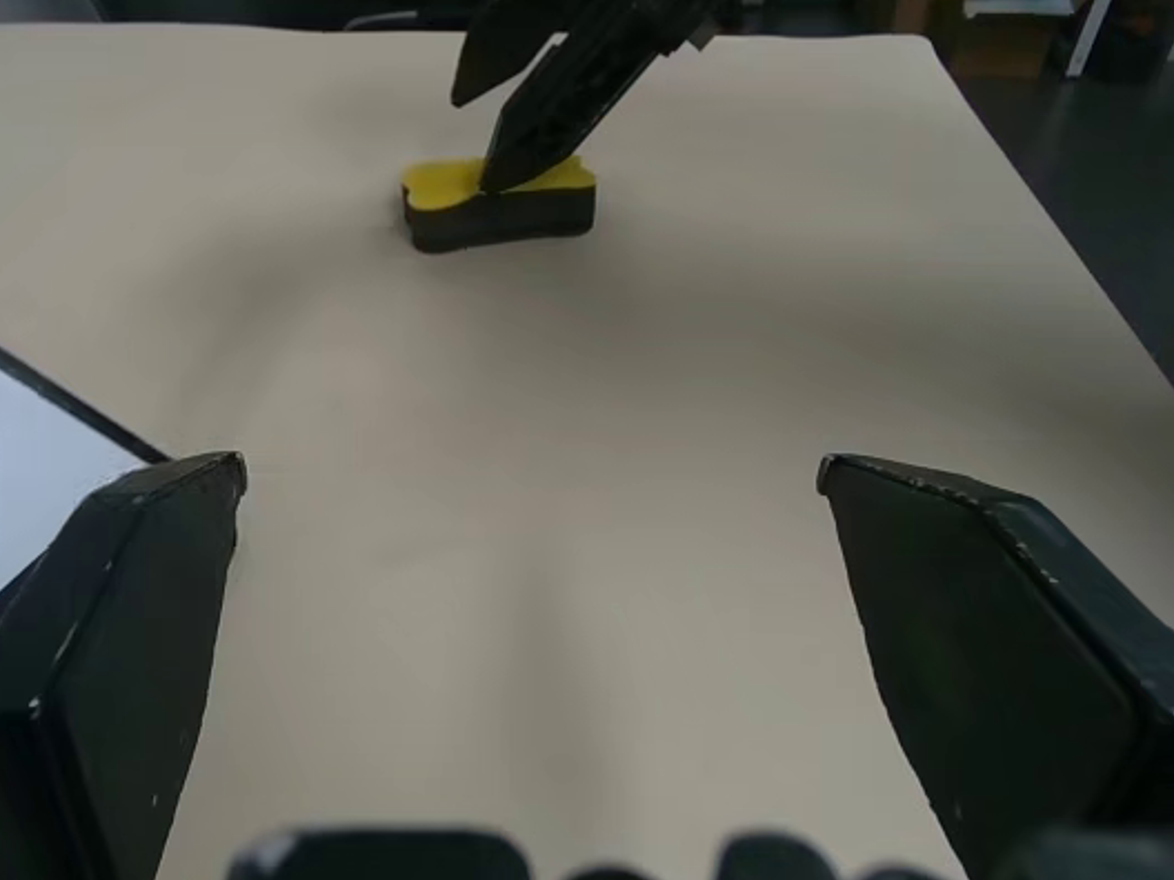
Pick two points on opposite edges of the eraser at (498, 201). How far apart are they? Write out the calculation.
True size ≈ 6.8 cm
Edge pixels: (406, 210), (594, 192)
Apparent size = sqrt((594 - 406)^2 + (210 - 192)^2) = 189 px
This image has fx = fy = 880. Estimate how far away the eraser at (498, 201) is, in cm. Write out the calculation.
Depth = focal length * true size / apparent size = 880 * 6.8 / 189 = 31.7 cm
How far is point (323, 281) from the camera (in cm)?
31.1
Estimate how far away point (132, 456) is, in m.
0.198
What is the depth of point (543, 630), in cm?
19.2
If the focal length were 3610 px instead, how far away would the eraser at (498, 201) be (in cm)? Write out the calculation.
Depth = focal length * true size / apparent size = 3610 * 6.8 / 189 = 129.9 cm
